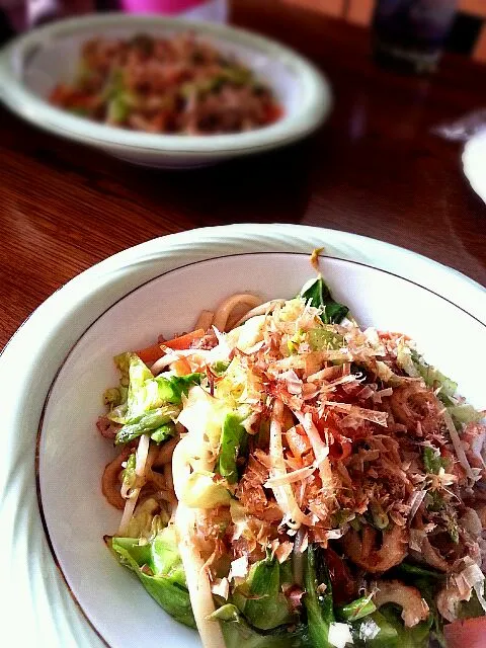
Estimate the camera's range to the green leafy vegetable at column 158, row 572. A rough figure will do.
16 in.
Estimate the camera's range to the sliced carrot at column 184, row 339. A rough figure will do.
19 in.
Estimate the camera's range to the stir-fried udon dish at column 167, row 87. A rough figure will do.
29 in.
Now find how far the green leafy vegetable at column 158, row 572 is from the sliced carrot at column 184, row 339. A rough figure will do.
5 in.
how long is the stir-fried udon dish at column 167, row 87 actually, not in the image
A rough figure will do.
7 in.
